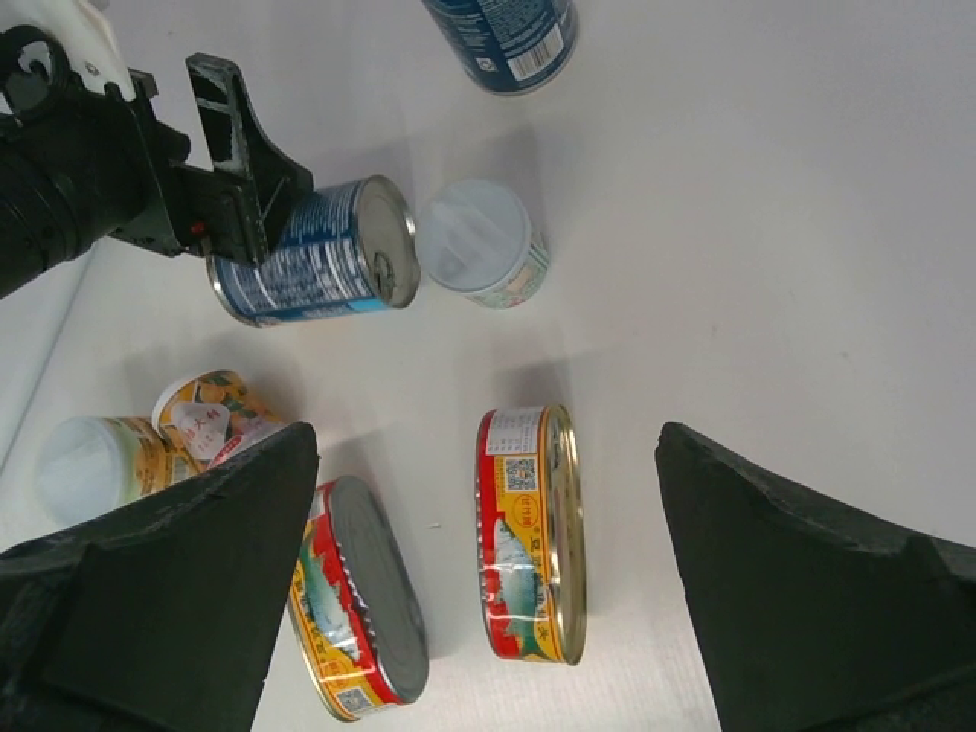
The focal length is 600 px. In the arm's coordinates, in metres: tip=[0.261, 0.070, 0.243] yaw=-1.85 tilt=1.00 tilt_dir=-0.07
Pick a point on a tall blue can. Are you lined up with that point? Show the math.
Tall blue can: pixel (513, 44)
Where the gripper would land if lowered straight down: (600, 417)
Gap right in the picture ≈ -0.043 m
Gap up in the picture ≈ 0.223 m
Picture right, in the arm's axes = (cos(yaw), sin(yaw)) = (cos(-1.85), sin(-1.85)) = (-0.276, -0.961)
Picture up, in the arm's axes = (-sin(yaw), cos(yaw)) = (0.961, -0.276)
Move = gap right · picture right + gap up · picture up = -0.043 · (-0.276, -0.961) + 0.223 · (0.961, -0.276) = (0.226, -0.020) m
Target = tip + move = (0.261, 0.070) + (0.226, -0.020) = (0.487, 0.050) m
Length of the move = √(0.226² + (-0.020)²) = 0.227 m
Lined up (within 0.02 m)? 0.227 ≥ 0.02, so no
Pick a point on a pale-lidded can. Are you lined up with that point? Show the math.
Pale-lidded can: pixel (211, 415)
Where the gripper would land if lowered straight down: (600, 417)
Gap right in the picture ≈ -0.251 m
Gap up in the picture ≈ 0.001 m
Picture right, in the arm's axes = (cos(yaw), sin(yaw)) = (cos(-1.85), sin(-1.85)) = (-0.276, -0.961)
Picture up, in the arm's axes = (-sin(yaw), cos(yaw)) = (0.961, -0.276)
Move = gap right · picture right + gap up · picture up = -0.251 · (-0.276, -0.961) + 0.001 · (0.961, -0.276) = (0.070, 0.241) m
Target = tip + move = (0.261, 0.070) + (0.070, 0.241) = (0.331, 0.311) m
Length of the move = √(0.070² + 0.241²) = 0.251 m
Lined up (within 0.02 m)? 0.251 ≥ 0.02, so no
